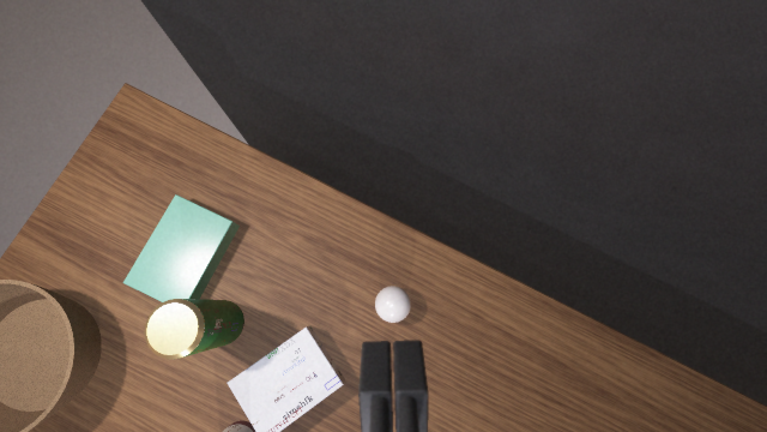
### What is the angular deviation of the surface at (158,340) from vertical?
90°

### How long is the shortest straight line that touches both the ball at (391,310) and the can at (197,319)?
15.7 cm

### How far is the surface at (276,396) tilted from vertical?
90°

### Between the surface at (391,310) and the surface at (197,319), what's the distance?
20.3 cm

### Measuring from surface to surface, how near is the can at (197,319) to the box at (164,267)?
1.2 cm

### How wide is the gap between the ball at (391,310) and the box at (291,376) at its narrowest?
7.4 cm

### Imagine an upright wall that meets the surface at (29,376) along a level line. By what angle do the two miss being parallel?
90°

